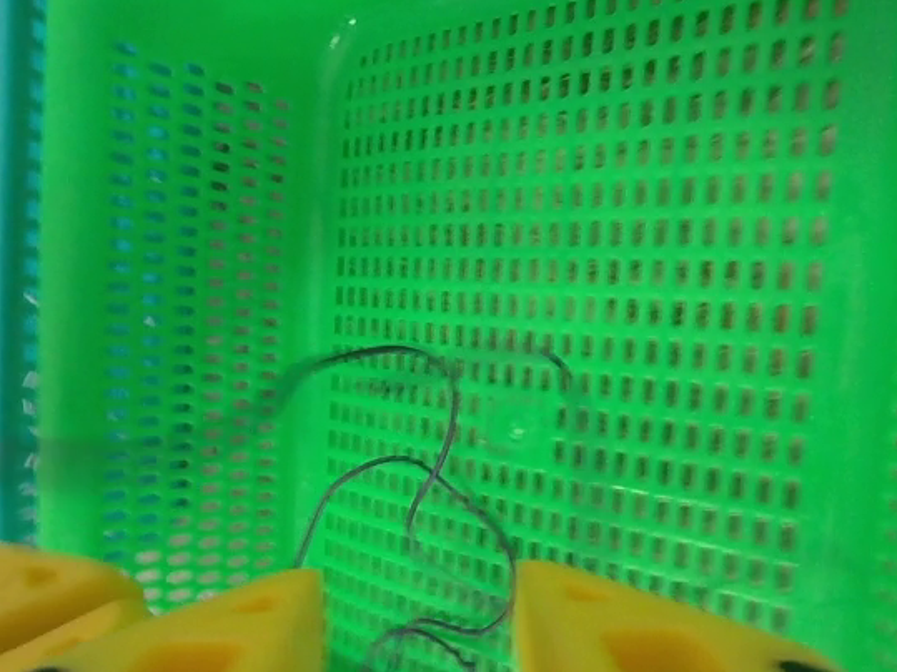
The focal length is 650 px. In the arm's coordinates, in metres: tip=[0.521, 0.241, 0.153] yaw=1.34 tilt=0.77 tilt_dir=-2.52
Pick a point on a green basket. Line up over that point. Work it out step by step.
Green basket: at (648, 167)
Spot straight below the gripper: (660, 477)
Gap right in the picture ≈ 0.001 m
Gap up in the picture ≈ 0.092 m
Picture right, in the arm's axes = (cos(yaw), sin(yaw)) = (cos(1.34), sin(1.34)) = (0.229, 0.973)
Picture up, in the arm's axes = (-sin(yaw), cos(yaw)) = (-0.973, 0.229)
Move = gap right · picture right + gap up · picture up = 0.001 · (0.229, 0.973) + 0.092 · (-0.973, 0.229) = (-0.089, 0.022) m
Target = tip + move = (0.521, 0.241) + (-0.089, 0.022) = (0.432, 0.263) m
Distance to move = √((-0.089)² + 0.022²) = 0.092 m
Lined up before the move (within 0.02 m)? 0.092 ≥ 0.02, so no
